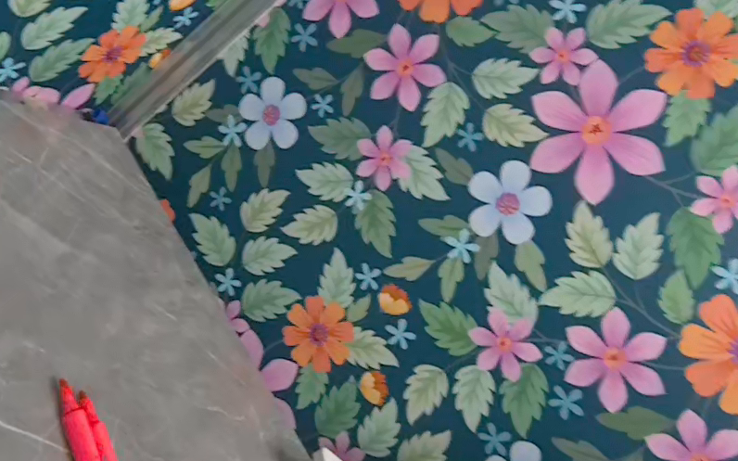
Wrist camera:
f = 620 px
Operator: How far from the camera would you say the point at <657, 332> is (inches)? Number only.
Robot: 28.8
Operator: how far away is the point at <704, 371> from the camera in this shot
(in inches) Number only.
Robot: 28.6
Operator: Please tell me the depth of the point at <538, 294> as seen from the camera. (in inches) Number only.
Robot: 29.5
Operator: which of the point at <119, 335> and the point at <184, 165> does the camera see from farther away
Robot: point at <184, 165>
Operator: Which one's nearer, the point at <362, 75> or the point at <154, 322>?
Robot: point at <154, 322>
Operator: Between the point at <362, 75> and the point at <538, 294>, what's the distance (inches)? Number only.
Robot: 12.4
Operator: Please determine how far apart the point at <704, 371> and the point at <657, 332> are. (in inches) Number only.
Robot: 2.1
